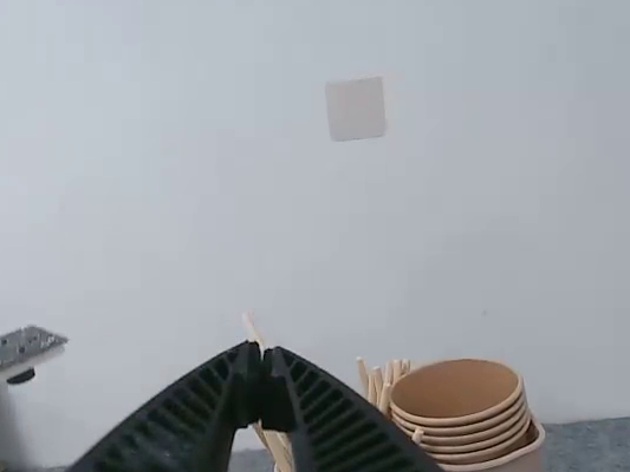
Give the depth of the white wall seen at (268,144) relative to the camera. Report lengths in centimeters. approximately 53.7cm
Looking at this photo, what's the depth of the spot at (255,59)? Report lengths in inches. approximately 20.4in
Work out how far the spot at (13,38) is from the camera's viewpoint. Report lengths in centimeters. approximately 54.3cm
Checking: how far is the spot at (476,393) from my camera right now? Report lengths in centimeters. approximately 31.5cm
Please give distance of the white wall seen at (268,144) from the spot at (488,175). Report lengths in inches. approximately 8.6in
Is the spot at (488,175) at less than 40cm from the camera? no
